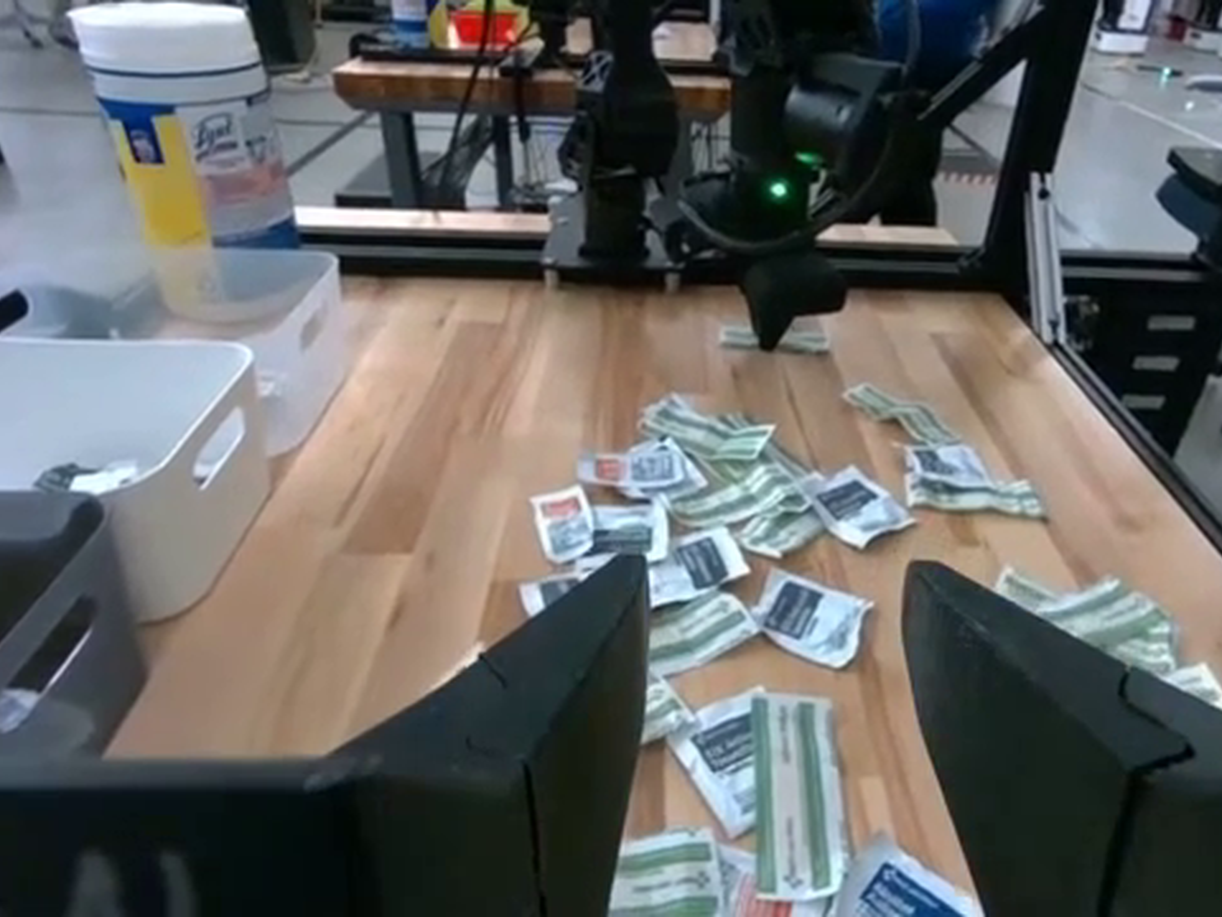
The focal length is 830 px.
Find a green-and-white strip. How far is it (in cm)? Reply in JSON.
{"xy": [803, 852], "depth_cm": 30.1}
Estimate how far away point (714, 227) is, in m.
0.574
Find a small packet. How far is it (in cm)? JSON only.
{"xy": [808, 615], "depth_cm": 40.4}
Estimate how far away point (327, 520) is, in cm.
44.9
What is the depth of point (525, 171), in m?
2.708
